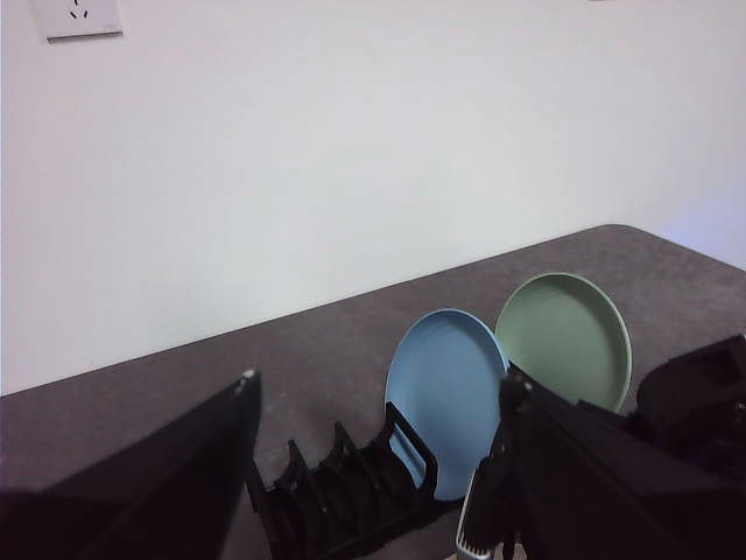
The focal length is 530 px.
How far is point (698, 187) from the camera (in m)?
1.295
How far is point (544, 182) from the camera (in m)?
1.079
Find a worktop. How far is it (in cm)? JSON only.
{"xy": [316, 351], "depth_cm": 84.2}
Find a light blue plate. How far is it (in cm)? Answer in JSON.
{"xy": [443, 398], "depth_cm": 60.4}
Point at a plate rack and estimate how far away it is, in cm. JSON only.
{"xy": [339, 503], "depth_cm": 56.4}
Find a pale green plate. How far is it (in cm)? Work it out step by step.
Location: (565, 338)
Endpoints: (508, 297), (631, 373)
Apparent span = √((631 − 508)² + (373 − 297)²) = 145 px
Physical span ≈ 18.0 cm
Distance = focal length × physical span ÷ apparent span = 530 × 18.0 ÷ 145 = 65.8 cm
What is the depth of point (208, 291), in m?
0.864
